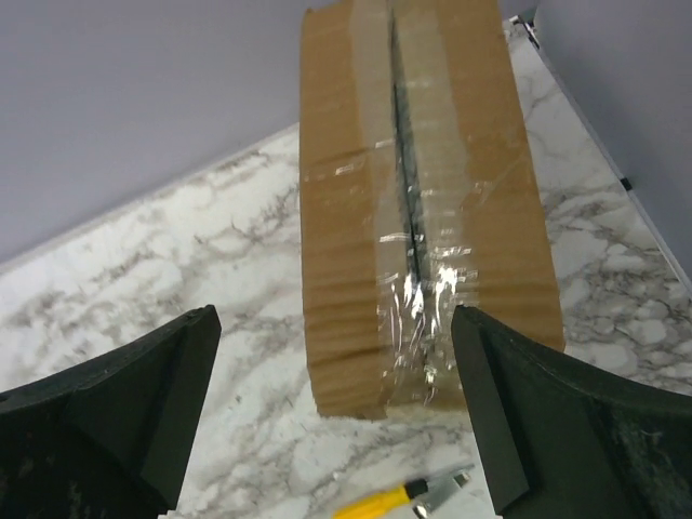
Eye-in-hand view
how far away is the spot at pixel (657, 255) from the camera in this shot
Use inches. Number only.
16

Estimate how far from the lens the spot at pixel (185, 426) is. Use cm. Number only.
12

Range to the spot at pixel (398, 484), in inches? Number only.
16

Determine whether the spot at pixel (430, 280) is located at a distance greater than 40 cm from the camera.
nope

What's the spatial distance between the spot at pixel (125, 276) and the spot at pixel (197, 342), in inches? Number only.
19

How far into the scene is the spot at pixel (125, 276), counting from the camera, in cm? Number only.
55

